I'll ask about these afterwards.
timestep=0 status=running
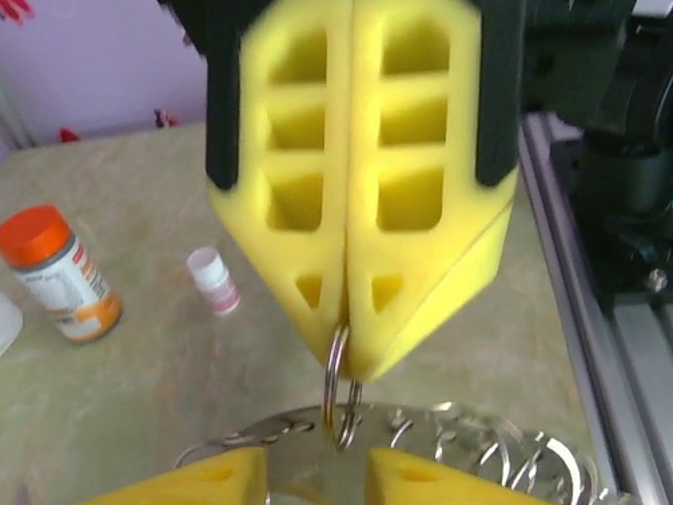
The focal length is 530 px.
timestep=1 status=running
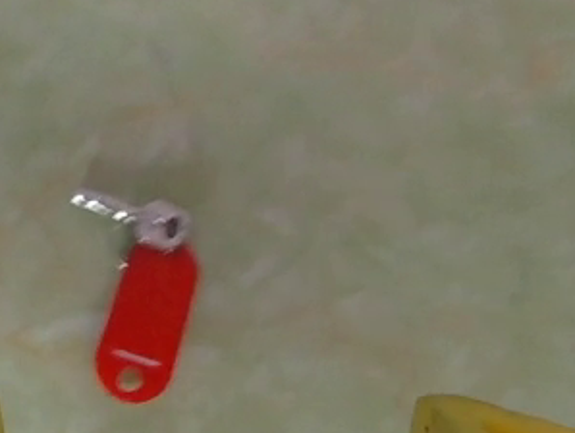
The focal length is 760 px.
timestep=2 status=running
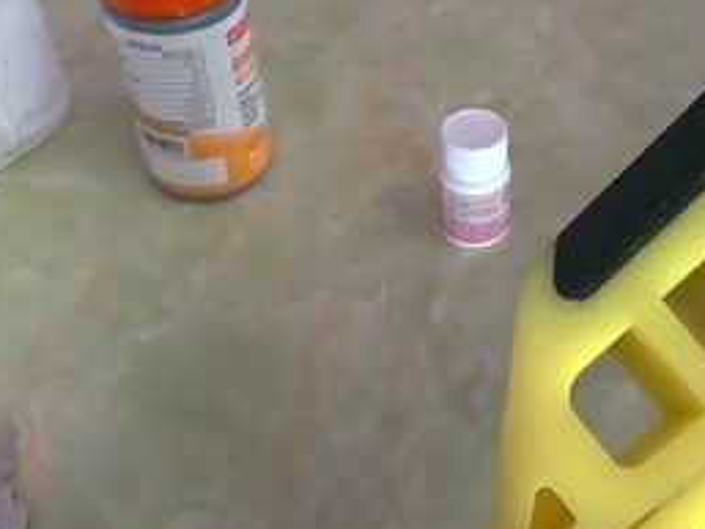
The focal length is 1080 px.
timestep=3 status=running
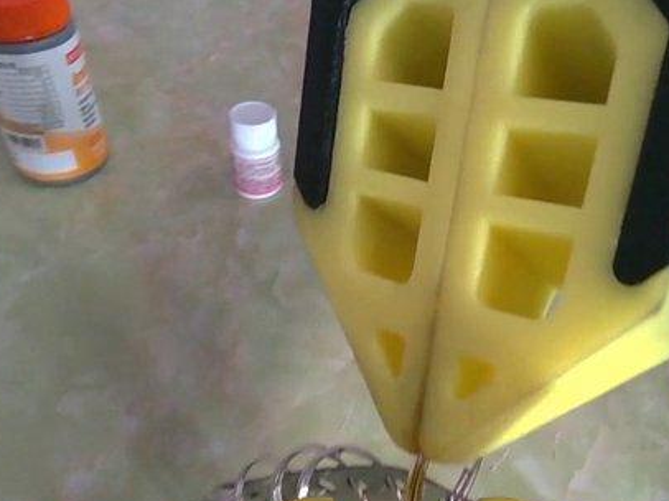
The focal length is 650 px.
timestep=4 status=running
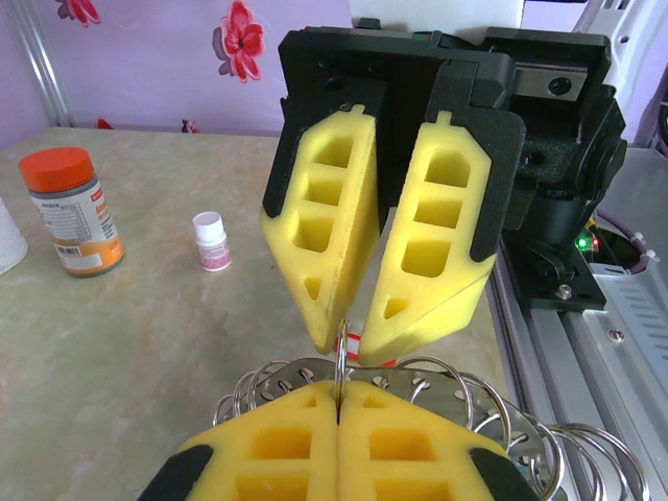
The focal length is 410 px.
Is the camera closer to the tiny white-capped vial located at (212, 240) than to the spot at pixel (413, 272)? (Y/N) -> N
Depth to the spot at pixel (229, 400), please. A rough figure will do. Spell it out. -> Two hundred seventy-five millimetres
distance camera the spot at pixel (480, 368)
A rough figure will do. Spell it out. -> Two hundred ninety-four millimetres
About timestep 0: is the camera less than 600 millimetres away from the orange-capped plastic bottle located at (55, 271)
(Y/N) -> Y
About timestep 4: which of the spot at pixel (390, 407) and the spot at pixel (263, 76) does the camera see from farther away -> The spot at pixel (263, 76)
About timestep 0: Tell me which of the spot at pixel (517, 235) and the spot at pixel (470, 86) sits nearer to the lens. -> The spot at pixel (470, 86)
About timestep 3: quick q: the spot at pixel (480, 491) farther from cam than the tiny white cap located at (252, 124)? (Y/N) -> N
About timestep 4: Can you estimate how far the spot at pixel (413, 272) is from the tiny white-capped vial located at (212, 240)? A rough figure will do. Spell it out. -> Two hundred ninety-one millimetres
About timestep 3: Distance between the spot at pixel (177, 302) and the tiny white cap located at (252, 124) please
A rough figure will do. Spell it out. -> One hundred six millimetres
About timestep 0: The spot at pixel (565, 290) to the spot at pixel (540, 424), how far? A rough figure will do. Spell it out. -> One hundred nineteen millimetres
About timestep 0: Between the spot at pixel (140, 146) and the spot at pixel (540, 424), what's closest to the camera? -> The spot at pixel (540, 424)
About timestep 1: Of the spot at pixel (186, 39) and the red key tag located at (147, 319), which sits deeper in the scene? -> The spot at pixel (186, 39)
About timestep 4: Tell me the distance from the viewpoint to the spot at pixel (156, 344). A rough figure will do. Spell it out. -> Three hundred fifteen millimetres
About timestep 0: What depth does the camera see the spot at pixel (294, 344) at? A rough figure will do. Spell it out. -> Three hundred eighty-six millimetres
